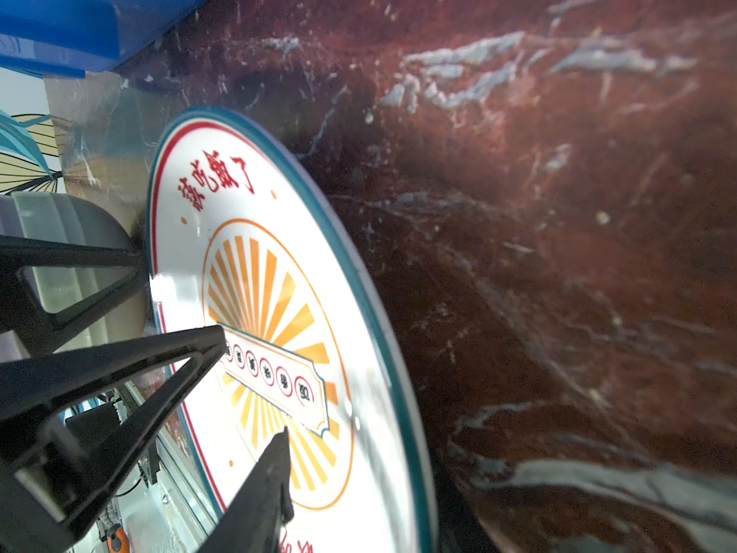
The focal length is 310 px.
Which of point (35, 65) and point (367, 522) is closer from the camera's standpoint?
point (367, 522)

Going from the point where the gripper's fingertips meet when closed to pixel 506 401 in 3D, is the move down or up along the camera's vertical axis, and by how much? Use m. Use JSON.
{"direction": "up", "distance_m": 0.019}

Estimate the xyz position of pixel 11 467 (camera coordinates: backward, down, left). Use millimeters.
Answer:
(-78, 49, 98)

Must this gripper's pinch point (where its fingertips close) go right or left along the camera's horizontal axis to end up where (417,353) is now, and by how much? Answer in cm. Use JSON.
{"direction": "right", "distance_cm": 2.3}

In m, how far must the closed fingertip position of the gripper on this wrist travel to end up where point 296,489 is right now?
0.061

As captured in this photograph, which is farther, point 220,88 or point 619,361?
point 220,88

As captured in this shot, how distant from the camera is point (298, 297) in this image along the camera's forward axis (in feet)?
0.378

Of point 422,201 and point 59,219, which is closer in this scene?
point 422,201

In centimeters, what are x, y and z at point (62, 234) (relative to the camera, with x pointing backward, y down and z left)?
(-20.2, -2.7, 21.5)

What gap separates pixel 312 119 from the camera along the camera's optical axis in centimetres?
10.6

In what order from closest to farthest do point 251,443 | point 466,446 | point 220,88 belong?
point 466,446 < point 220,88 < point 251,443

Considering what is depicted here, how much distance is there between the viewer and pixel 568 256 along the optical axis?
0.069 metres

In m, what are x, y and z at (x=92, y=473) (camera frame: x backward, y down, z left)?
(-0.105, 0.066, 0.099)

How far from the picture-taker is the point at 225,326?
159 millimetres

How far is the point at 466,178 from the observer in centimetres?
7.8

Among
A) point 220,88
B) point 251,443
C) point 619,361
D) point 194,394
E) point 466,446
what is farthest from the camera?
point 194,394

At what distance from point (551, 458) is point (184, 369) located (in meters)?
0.134

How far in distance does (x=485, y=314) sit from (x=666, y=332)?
1.26 inches

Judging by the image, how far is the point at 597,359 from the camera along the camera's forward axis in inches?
2.72

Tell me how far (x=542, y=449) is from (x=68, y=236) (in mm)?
290

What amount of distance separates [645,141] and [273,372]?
0.135 m

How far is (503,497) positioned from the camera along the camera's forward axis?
8.8 cm

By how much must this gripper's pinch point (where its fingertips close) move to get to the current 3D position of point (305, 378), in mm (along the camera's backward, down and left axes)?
(-27, -11, 16)

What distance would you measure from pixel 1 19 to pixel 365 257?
206 millimetres

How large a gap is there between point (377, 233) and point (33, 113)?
73.9 cm

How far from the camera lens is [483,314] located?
82mm

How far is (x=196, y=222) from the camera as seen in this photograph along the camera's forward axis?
14.9 centimetres
